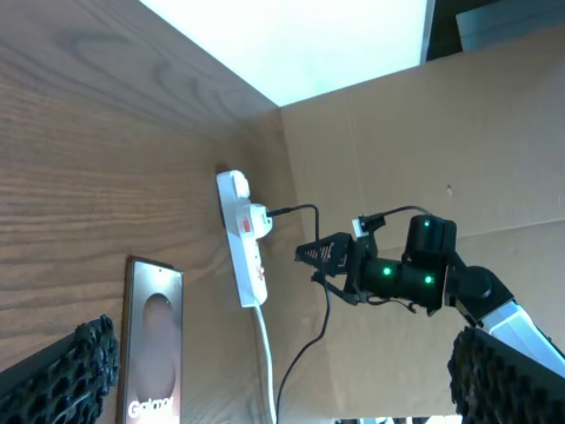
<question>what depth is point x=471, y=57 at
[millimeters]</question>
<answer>834 millimeters</answer>
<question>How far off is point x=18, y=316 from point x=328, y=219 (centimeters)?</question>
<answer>76.1 centimeters</answer>
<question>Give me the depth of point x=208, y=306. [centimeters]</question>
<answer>48.2 centimeters</answer>
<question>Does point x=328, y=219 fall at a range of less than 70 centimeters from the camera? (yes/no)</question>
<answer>No</answer>
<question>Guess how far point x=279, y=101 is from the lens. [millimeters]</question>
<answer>944 millimeters</answer>
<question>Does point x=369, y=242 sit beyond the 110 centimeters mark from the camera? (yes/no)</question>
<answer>No</answer>
